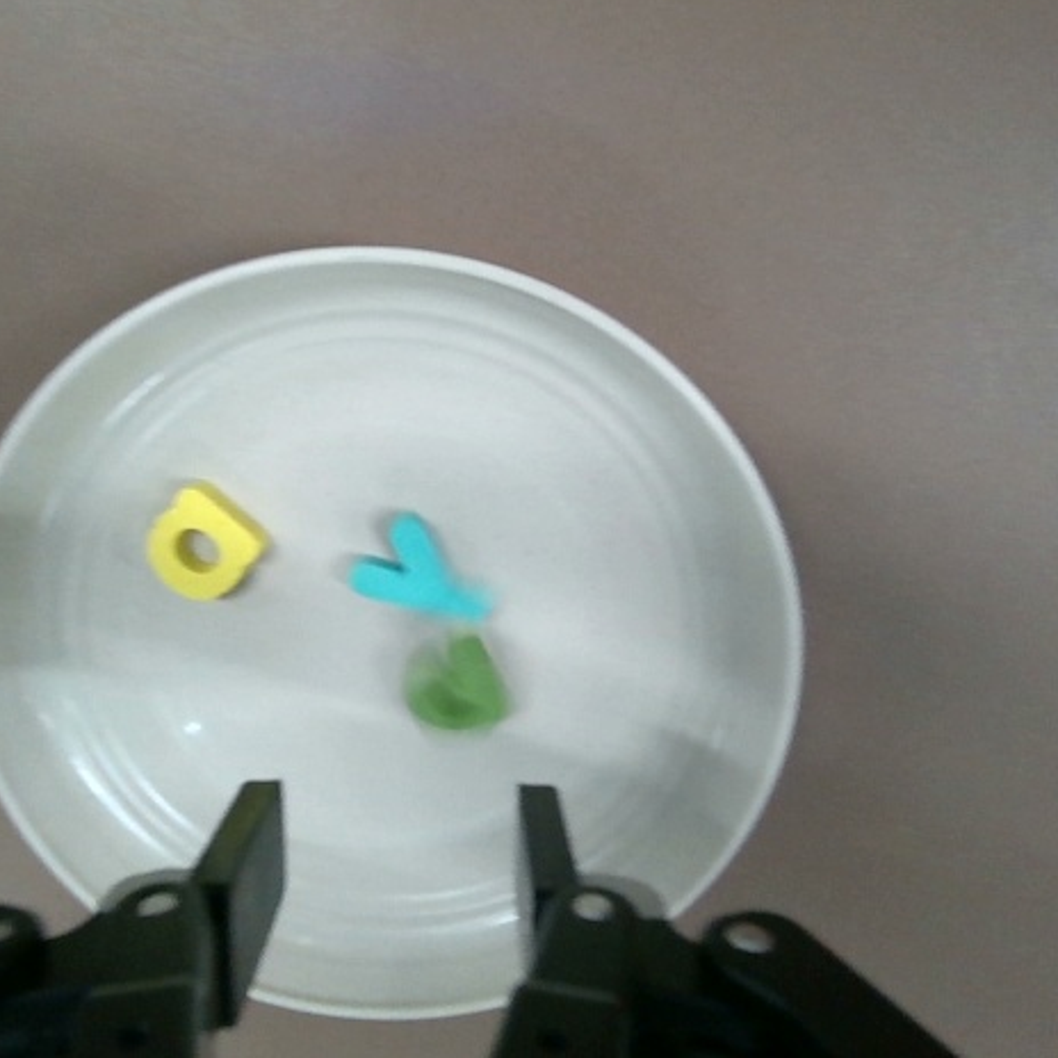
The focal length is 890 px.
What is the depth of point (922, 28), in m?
0.190
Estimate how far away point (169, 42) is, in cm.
19.3
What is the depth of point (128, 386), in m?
0.197
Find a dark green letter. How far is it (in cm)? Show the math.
Position in the image: (457, 682)
Edges: (413, 709), (495, 668)
Size in the image = sqrt((495 - 413)^2 + (709 - 668)^2) = 92 px
Real size: about 2.5 cm
Depth = focal length * real size / size in the image = 890 * 2.5 / 92 = 24.2 cm
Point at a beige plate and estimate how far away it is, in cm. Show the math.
Position in the image: (639, 443)
Edges: (8, 431), (750, 827)
Size in the image = sqrt((750 - 8)^2 + (827 - 431)^2) = 841 px
Real size: about 19.6 cm
Depth = focal length * real size / size in the image = 890 * 19.6 / 841 = 20.7 cm
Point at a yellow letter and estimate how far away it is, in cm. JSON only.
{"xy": [208, 541], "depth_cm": 22.0}
